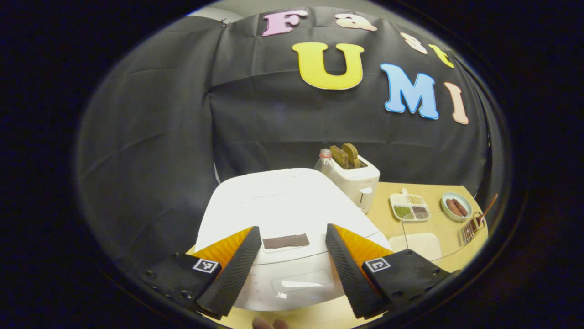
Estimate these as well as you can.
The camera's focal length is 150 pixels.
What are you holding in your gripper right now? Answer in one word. Nothing
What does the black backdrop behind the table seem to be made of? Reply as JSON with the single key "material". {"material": "fabric"}
Does the spot @ (283, 205) lie beyond 40 cm of the camera? True or false? false
Give an estimate of the distance between the spot at (213, 145) and the spot @ (283, 205). (Unit: centimetres) Best guess: 81.7 cm.
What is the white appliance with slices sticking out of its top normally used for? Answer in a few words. Toasting bread
